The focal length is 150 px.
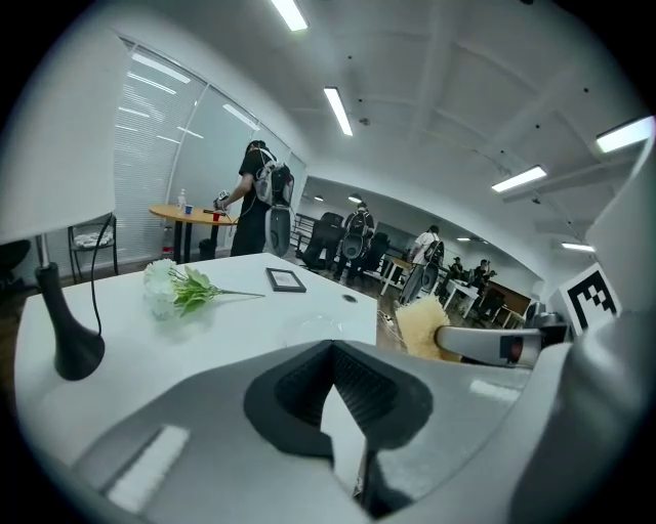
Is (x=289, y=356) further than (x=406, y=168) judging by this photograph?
No

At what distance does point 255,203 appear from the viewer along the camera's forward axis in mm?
1123

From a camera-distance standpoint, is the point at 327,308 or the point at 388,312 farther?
the point at 388,312

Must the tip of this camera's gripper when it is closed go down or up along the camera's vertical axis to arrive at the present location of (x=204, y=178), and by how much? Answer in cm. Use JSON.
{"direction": "up", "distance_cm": 125.3}

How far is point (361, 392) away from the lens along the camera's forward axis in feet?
0.242

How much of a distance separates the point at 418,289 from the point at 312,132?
4.374 m

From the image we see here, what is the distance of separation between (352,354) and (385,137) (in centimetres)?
435.4

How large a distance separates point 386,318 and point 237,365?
2358mm

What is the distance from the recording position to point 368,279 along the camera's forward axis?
3.700 meters

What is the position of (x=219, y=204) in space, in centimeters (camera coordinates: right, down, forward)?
(-91.1, -50.3, 109.5)

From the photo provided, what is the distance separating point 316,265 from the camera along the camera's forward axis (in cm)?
216.9

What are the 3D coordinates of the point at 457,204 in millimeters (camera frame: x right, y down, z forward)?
(3082, -1439, 2948)

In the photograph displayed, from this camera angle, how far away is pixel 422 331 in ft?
0.471

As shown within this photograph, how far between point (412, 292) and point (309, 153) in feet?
13.582

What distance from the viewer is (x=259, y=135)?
7.001 ft

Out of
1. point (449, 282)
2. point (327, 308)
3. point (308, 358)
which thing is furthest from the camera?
point (449, 282)

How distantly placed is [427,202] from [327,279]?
379.6 centimetres

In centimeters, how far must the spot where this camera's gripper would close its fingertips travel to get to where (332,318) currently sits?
31.6

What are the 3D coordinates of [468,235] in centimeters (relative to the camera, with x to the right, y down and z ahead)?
(379.5, -76.6, 332.8)

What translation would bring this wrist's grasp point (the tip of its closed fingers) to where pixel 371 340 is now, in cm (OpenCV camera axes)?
(10.2, 14.4, 26.0)

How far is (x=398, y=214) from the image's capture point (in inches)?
156.52

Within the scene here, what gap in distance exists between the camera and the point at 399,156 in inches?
119.14

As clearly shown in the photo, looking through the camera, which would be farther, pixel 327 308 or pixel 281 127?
pixel 281 127

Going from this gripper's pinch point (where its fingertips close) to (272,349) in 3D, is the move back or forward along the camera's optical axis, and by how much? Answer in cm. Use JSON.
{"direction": "forward", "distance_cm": 13.8}

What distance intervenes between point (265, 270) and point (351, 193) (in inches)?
167.88

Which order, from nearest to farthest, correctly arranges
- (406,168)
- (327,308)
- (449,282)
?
(327,308)
(406,168)
(449,282)

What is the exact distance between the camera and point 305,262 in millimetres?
2157
